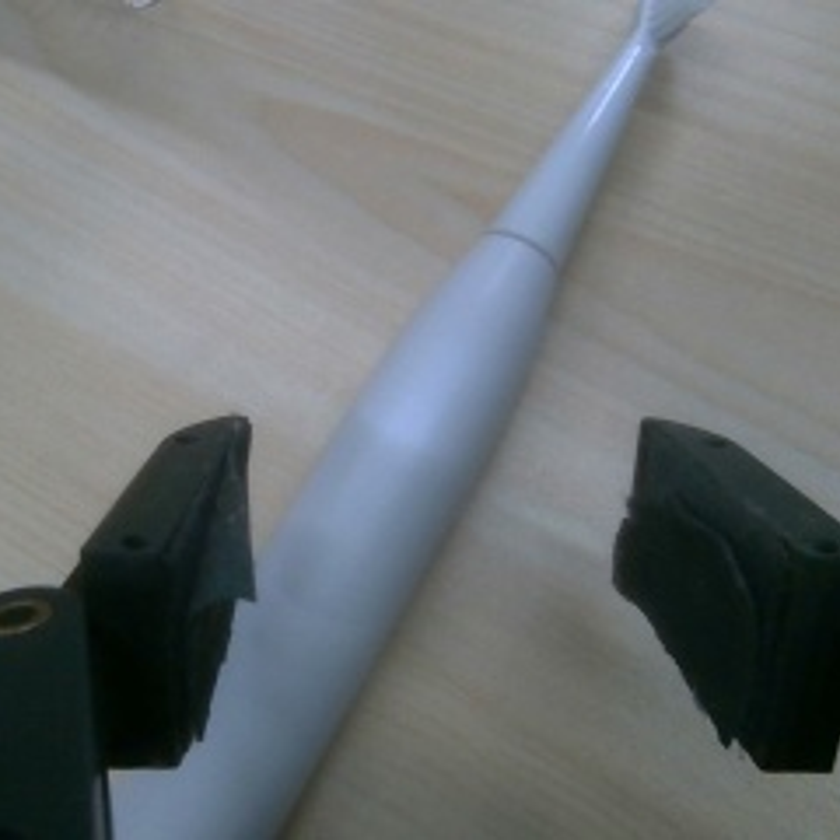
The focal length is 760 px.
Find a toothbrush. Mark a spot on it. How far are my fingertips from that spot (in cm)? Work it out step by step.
Where the fingertips would meet: pixel (429, 463), depth ~ 11.2 cm
Toothbrush: pixel (351, 547), depth ~ 12.8 cm
Ahead = object depth - fingertip depth = 12.8 - 11.2 = 1.6 cm
Right of the fingertips ~ -1.2 cm
Down from the fingertips ~ 1.5 cm
Distance = sqrt(ahead**2 + right**2 + down**2) = sqrt(1.6**2 + (-1.2)**2 + 1.5**2) = 2.5 cm
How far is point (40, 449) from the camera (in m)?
0.153
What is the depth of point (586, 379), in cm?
14.5
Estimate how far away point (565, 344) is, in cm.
14.7
